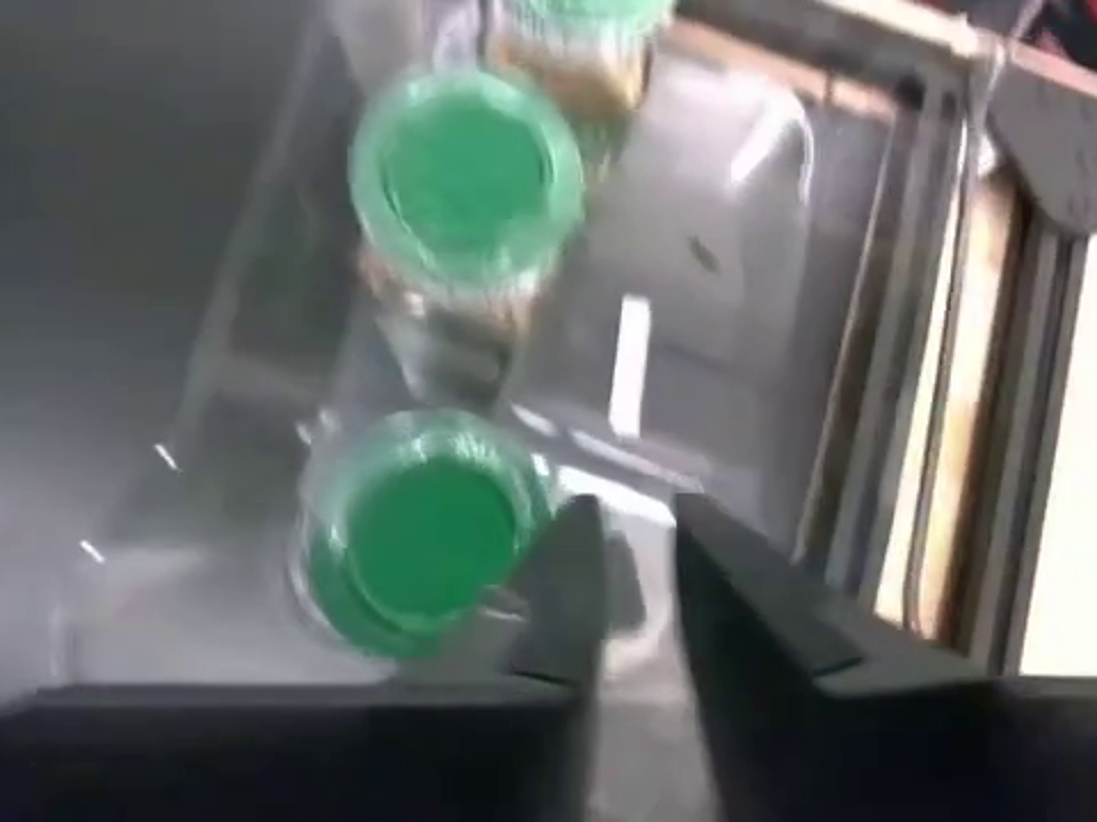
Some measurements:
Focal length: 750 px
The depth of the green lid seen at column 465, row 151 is 5.6 inches.
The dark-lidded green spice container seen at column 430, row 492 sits 5.4 inches from the camera.
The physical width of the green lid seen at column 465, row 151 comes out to 1.7 inches.
